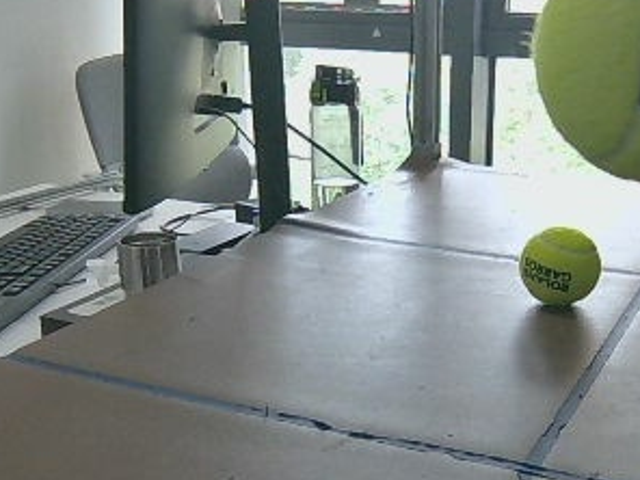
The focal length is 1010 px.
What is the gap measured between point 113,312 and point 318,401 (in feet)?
0.825

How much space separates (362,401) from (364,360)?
0.073 metres

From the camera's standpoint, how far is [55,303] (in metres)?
1.174

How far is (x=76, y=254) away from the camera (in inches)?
51.73

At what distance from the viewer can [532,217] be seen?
113.1 centimetres

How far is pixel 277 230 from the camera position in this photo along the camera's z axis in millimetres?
1085

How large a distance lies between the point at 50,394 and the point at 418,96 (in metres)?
0.833

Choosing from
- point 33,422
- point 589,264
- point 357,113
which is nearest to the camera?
point 33,422

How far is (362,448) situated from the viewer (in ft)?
1.966

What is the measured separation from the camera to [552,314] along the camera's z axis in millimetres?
816

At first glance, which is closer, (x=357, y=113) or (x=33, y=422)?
(x=33, y=422)

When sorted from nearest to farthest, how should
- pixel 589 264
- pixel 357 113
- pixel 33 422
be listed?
pixel 33 422
pixel 589 264
pixel 357 113

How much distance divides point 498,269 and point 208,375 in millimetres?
344

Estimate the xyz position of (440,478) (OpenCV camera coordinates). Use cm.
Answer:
(6.8, 13.6, 56.1)

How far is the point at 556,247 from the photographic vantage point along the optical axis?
80.9 cm

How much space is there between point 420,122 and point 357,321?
64.2 centimetres

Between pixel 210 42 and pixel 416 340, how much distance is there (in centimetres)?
59.9

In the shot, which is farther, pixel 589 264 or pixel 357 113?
pixel 357 113

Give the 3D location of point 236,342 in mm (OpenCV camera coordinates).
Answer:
(-63, 79, 774)

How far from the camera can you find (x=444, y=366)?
0.717 m

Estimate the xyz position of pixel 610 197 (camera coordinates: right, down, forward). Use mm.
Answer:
(354, -52, 1209)

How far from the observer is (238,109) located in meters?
1.297
